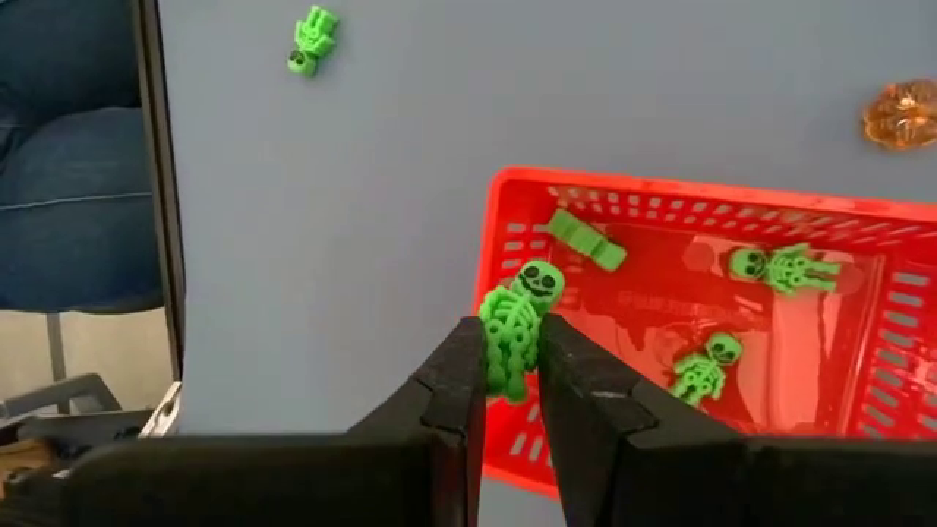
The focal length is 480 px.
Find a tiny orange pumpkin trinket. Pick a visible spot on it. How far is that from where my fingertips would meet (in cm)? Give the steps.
Where the fingertips would meet: at (513, 343), depth: about 10.9 cm
Tiny orange pumpkin trinket: at (899, 116), depth: about 16.2 cm
Ahead = object depth - fingertip depth = 16.2 - 10.9 = 5.3 cm
Right of the fingertips: about 13.8 cm
Down from the fingertips: about -6.9 cm
Straight-line distance = sqrt(ahead^2 + right^2 + down^2) = sqrt(5.3^2 + 13.8^2 + (-6.9)^2) = 16.3 cm
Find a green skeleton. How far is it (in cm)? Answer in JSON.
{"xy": [516, 306], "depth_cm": 10.4}
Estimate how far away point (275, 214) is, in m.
0.266
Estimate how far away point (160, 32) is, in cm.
29.0
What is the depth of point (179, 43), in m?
0.284
